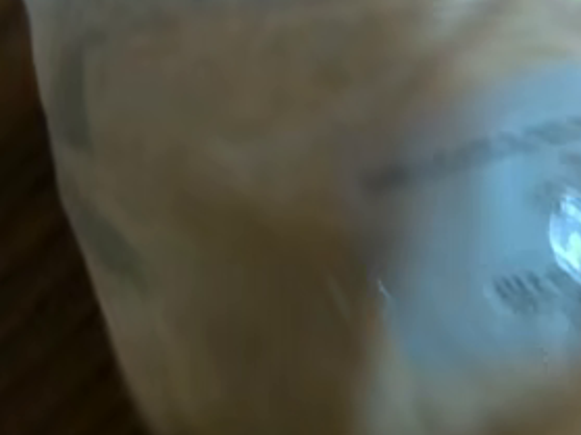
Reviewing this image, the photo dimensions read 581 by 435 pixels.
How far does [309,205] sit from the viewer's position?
0.111 metres

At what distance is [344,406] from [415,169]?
0.044 metres

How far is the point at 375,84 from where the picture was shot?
10.6cm

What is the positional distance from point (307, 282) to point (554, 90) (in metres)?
0.052

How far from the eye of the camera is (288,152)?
109mm

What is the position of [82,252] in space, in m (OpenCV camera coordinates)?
(-0.032, 0.006, 0.116)

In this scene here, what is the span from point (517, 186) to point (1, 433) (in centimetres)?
9.9

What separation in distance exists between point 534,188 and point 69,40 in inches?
2.95

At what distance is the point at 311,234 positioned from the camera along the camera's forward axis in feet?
0.367

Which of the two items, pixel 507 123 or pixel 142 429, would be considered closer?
pixel 507 123

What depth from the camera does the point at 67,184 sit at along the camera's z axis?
112 millimetres

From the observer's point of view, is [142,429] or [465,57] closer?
[465,57]

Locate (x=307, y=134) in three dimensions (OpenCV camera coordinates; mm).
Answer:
(3, -13, 108)

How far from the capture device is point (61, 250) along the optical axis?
0.116 metres

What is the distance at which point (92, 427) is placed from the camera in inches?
5.07

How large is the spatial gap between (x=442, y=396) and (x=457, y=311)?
16 millimetres

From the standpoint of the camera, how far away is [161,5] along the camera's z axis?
0.335 feet

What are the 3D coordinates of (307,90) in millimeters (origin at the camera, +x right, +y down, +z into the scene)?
(3, -19, 106)

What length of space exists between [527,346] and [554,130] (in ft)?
0.131

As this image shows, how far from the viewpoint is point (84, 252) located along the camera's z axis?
116 mm
